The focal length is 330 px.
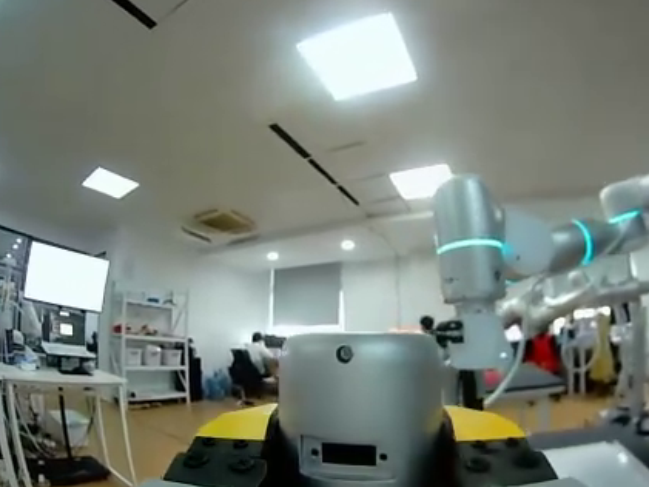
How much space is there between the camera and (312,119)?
2461mm

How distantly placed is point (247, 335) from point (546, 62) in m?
5.701

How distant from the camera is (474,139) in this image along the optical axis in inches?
100.55

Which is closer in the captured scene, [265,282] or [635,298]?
[635,298]

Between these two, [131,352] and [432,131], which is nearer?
[432,131]

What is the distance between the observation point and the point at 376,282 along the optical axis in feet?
16.786

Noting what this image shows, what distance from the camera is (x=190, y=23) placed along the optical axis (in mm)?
1509

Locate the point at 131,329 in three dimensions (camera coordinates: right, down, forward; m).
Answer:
(-2.758, 1.124, 3.925)

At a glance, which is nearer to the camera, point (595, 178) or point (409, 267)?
point (595, 178)

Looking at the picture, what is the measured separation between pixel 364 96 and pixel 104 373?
2559 millimetres

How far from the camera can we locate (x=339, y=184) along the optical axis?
135.74 inches

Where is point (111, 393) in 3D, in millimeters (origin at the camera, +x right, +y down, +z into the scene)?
(-3070, 1980, 3511)

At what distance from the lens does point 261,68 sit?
1937 millimetres

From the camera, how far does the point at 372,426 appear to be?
0.070 metres

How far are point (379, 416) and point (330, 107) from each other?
2489 millimetres

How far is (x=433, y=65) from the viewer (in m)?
1.842

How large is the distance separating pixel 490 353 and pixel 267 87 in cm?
223.2

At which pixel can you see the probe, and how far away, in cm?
[363,473], 6.7 cm
